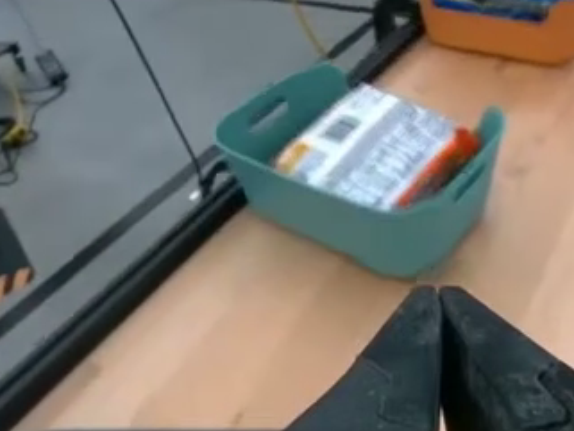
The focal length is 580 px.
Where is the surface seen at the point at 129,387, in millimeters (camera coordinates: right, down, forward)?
(-97, 109, 390)

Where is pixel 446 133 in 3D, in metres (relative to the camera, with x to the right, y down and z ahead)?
(0.119, -0.062, 0.422)

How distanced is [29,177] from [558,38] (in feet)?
6.778

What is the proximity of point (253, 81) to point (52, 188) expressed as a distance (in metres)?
0.879

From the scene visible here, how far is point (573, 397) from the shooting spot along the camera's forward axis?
59 millimetres

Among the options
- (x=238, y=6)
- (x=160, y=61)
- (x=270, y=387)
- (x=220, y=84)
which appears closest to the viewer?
(x=270, y=387)

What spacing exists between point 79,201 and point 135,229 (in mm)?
307

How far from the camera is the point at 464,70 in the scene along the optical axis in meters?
0.613

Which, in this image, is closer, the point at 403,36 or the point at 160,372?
the point at 160,372

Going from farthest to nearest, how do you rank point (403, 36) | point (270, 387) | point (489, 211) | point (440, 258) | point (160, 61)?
point (160, 61) > point (403, 36) > point (489, 211) > point (440, 258) > point (270, 387)

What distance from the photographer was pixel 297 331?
392 mm

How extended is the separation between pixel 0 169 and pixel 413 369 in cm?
251.0

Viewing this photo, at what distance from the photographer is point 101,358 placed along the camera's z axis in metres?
0.414

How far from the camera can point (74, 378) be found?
0.405 m

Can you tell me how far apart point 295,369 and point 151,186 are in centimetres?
175.2

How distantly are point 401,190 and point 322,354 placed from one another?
12.3 centimetres

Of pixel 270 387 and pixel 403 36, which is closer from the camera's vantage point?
pixel 270 387

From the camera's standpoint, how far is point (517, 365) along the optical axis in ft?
0.222

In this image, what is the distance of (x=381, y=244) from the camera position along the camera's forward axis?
374 millimetres

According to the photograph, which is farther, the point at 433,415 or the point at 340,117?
the point at 340,117

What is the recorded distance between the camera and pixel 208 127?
2.277 metres

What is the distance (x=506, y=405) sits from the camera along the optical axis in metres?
0.062

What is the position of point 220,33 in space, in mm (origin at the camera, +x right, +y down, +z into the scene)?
(-314, -902, 2964)
